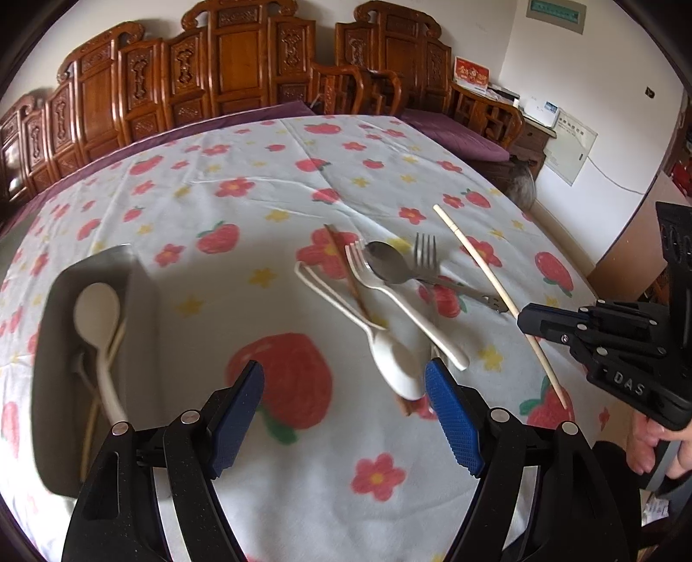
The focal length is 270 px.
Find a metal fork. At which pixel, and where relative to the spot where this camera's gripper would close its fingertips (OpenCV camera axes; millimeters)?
(426,250), offset (89, -82, 151)

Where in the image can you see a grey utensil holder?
(56, 346)

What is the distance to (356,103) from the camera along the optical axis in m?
0.645

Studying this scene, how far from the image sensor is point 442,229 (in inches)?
12.25

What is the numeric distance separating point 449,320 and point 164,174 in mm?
483

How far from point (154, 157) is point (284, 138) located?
0.941ft

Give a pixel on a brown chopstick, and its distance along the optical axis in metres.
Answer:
[346,268], 0.254 metres

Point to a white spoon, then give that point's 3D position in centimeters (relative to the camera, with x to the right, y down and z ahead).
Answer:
(398, 368), at (3.7, 5.2, 18.0)

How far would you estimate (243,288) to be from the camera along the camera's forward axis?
0.228 metres

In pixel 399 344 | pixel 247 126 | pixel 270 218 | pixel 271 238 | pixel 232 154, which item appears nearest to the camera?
pixel 399 344

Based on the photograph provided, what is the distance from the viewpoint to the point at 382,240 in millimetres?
284

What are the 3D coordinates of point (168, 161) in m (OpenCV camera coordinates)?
(-0.343, -0.257, 0.382)

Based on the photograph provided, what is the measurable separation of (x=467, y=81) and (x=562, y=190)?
0.902 m

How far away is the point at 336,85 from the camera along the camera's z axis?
729 millimetres

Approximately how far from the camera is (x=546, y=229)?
1.370 meters

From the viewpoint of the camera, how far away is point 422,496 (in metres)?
0.139

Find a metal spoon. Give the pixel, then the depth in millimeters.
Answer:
(386, 263), 248 millimeters

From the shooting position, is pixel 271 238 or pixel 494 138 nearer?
pixel 271 238

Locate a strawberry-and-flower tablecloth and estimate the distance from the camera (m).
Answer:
(259,194), 0.317 m

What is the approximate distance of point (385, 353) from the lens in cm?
18.5

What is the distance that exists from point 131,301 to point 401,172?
40.2 cm

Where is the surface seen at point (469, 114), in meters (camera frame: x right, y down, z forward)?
(0.670, -0.968, 1.079)

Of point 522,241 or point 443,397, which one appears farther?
point 522,241
